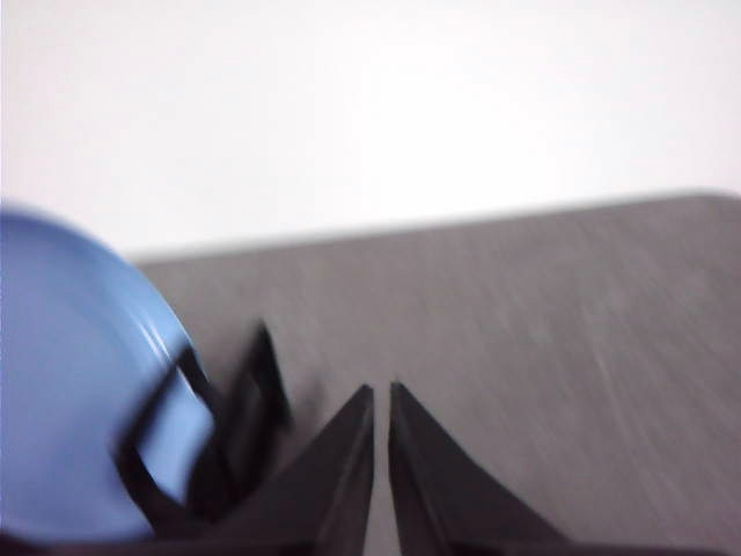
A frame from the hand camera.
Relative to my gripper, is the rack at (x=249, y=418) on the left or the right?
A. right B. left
B. left
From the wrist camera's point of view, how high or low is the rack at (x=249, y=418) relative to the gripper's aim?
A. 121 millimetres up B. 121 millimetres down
B. 121 millimetres down
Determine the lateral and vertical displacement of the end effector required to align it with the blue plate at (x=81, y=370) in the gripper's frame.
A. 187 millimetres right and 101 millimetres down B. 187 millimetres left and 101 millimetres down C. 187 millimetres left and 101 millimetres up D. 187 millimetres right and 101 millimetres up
B. 187 millimetres left and 101 millimetres down
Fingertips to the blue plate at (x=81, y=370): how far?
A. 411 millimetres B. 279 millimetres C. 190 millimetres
B. 279 millimetres
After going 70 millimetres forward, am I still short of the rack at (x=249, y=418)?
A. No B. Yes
B. Yes
